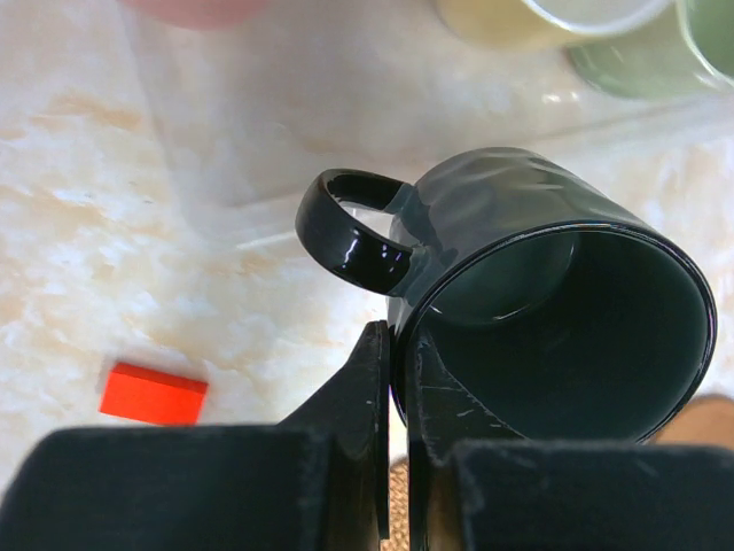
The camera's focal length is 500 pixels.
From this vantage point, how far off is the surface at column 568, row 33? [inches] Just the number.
6.6
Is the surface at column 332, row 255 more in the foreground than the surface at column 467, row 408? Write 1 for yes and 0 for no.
0
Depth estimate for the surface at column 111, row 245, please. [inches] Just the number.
10.3
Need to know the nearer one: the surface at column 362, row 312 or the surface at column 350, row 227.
surface at column 350, row 227
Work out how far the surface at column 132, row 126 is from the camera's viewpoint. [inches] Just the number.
9.8
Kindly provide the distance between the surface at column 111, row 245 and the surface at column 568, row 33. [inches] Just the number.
9.1
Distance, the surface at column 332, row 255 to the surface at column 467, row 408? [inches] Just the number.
2.2
